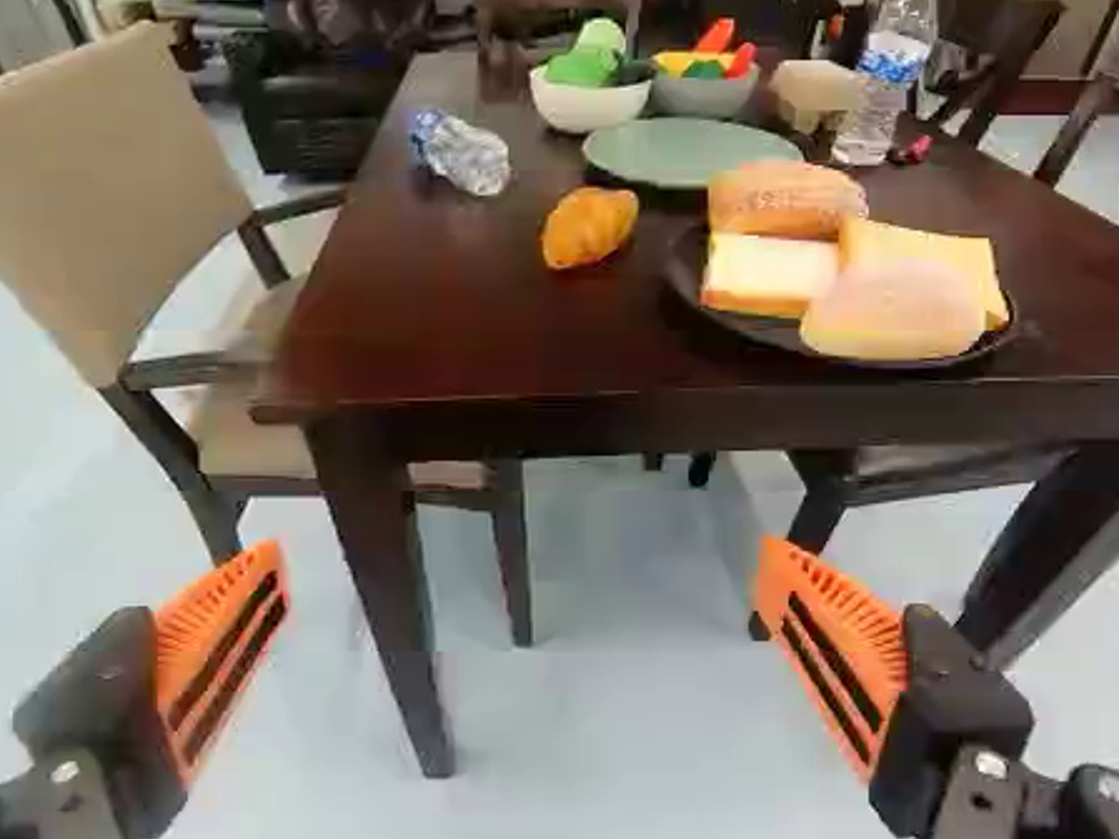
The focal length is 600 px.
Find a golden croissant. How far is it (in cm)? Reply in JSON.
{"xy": [592, 226], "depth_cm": 49.9}
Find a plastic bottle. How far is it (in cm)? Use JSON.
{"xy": [461, 151], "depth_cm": 60.8}
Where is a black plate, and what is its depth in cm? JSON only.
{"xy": [774, 334], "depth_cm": 40.7}
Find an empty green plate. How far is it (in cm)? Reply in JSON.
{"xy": [679, 156], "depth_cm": 70.8}
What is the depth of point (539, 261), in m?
0.52
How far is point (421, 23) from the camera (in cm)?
262.0
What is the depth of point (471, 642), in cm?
100.8
